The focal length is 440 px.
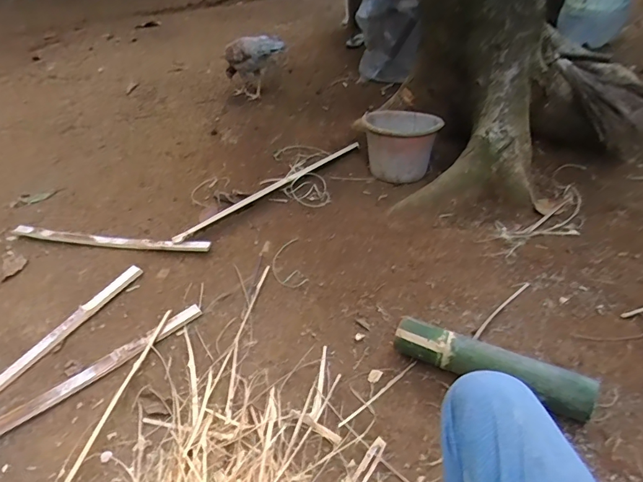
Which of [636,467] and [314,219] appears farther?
[314,219]

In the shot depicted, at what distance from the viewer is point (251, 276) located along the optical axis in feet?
3.899

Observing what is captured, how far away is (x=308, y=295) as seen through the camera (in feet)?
3.718

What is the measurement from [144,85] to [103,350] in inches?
65.01

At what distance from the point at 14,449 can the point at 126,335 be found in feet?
0.989

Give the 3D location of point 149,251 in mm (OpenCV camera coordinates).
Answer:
(-502, 30, 1273)

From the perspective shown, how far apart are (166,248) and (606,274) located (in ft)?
3.855

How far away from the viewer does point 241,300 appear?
1119 millimetres

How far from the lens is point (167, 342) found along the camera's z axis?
103.4 centimetres

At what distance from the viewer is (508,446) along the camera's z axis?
0.467 meters

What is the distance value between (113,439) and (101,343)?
0.255 metres

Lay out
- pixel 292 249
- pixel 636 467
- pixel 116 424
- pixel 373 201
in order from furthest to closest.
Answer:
pixel 373 201 > pixel 292 249 > pixel 116 424 > pixel 636 467

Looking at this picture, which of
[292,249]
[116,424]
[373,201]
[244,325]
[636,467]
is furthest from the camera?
[373,201]

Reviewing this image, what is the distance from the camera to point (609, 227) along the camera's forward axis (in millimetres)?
1216

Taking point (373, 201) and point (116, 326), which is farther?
point (373, 201)

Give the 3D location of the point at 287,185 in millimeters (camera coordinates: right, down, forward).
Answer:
(-117, -189, 1487)

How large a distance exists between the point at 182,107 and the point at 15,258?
3.393 feet

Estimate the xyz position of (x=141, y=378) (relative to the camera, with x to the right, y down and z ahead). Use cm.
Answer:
(-39.7, 30.4, 96.3)

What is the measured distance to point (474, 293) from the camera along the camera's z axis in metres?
1.090

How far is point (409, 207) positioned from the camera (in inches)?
52.97

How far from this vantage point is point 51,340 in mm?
1067

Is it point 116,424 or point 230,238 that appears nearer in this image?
point 116,424

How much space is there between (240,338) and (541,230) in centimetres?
87.7
